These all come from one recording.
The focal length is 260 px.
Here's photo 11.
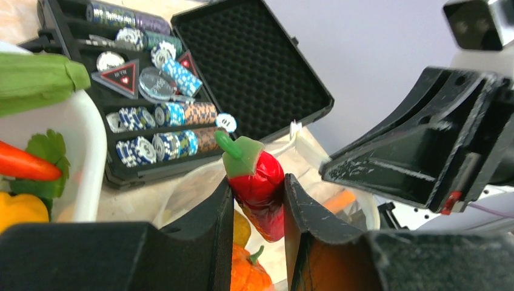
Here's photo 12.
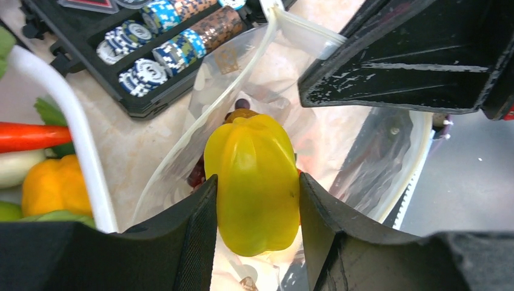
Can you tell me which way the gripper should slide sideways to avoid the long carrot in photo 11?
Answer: Right
